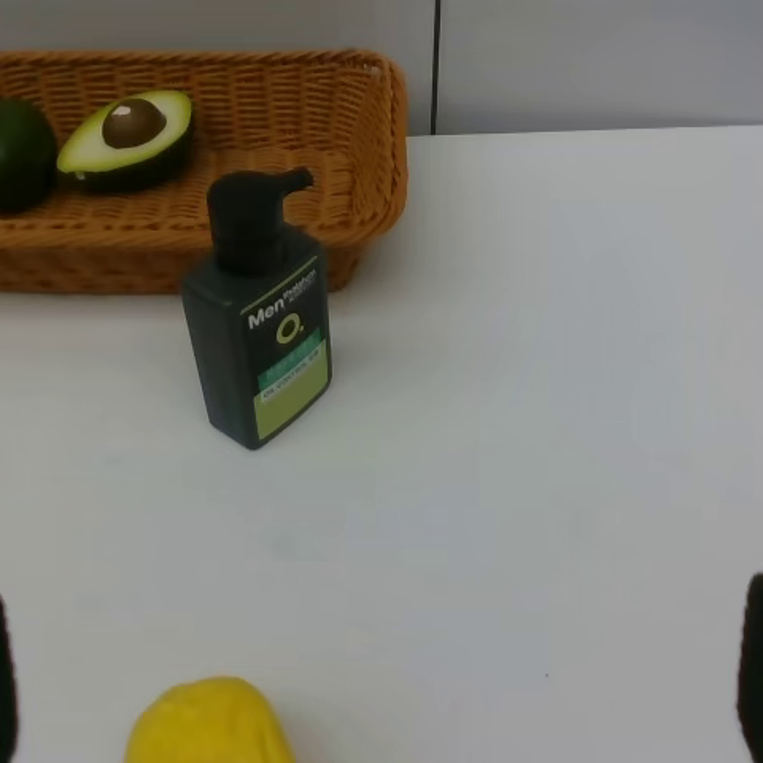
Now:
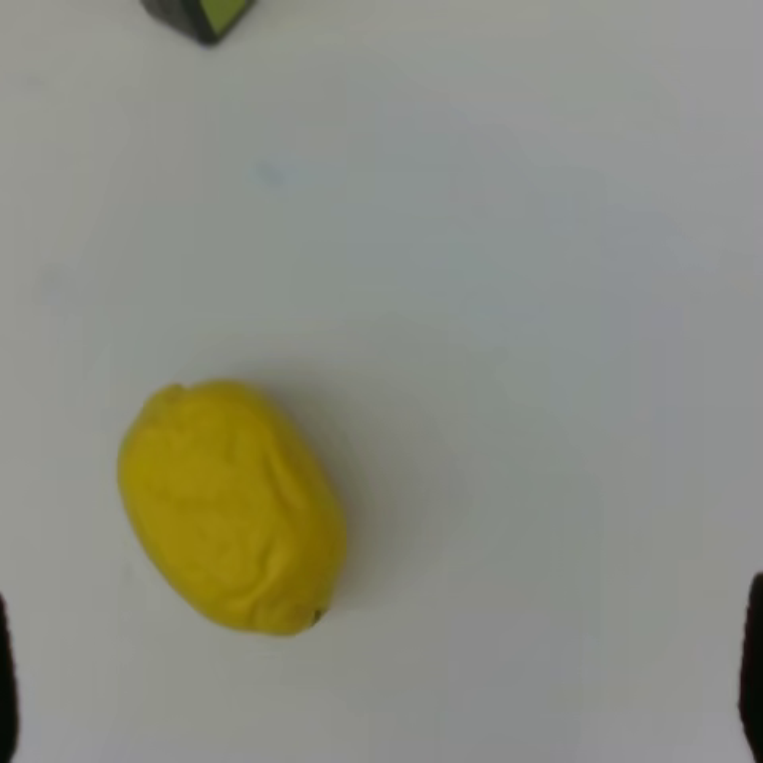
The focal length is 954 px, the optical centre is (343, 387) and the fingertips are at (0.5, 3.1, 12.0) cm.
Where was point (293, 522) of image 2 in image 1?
out of view
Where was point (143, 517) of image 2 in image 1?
out of view
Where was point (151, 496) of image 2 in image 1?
[159, 755]
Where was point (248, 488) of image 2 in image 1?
[244, 753]
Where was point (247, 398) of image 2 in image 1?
[249, 689]
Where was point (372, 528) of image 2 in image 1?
out of view
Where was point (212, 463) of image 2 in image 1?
[215, 733]
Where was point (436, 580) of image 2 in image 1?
out of view
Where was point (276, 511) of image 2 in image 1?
out of view
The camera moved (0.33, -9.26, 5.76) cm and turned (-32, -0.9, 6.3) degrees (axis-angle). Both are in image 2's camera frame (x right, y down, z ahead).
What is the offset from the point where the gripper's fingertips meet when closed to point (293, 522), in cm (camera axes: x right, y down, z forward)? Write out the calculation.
Same point in image 1: out of view, so can't triangulate
Depth by eye: about 27.0 cm
Right of the camera = (x - centre x) * depth / focal length = (293 - 343) * 27.0 / 954 = -1.4 cm
Down from the camera = (y - centre y) * depth / focal length = (522 - 387) * 27.0 / 954 = 3.8 cm
From the fingertips = (right, down, depth) - fingertips = (-1.4, 3.8, 27.0) - (0.5, 3.1, 12.0) = (-1.9, 0.7, 15.0) cm
Is that point where the fingertips would close? no
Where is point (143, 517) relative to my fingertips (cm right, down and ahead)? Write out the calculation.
Same point in image 1: out of view, so can't triangulate
Depth by eye: about 28.2 cm
Right of the camera = (x - centre x) * depth / focal length = (143 - 343) * 28.2 / 954 = -5.9 cm
Down from the camera = (y - centre y) * depth / focal length = (517 - 387) * 28.2 / 954 = 3.8 cm
From the fingertips = (right, down, depth) - fingertips = (-5.9, 3.8, 28.2) - (0.5, 3.1, 12.0) = (-6.4, 0.7, 16.2) cm
Is that point where the fingertips would close? no
